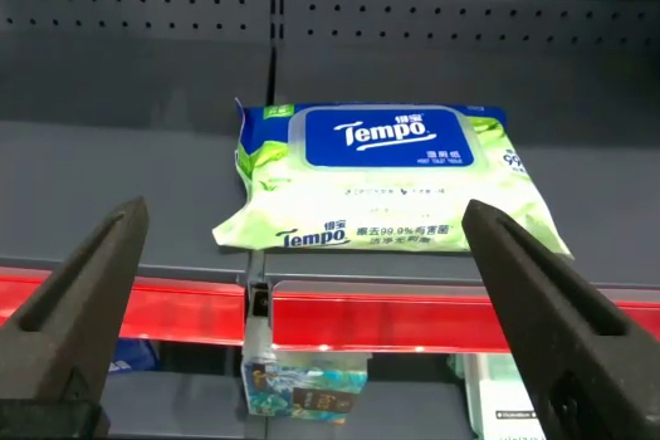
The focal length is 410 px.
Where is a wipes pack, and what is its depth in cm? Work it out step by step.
Location: (365, 174)
Edge pixels: (240, 175), (529, 179)
Span in pixels = √((529 - 240)² + (179 - 175)²) = 289 px
True span ≈ 16.8 cm
Depth = focal length × true span / span in pixels = 410 × 16.8 / 289 = 23.8 cm
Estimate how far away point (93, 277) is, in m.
0.091
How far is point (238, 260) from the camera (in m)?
0.254
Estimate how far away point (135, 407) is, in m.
0.590
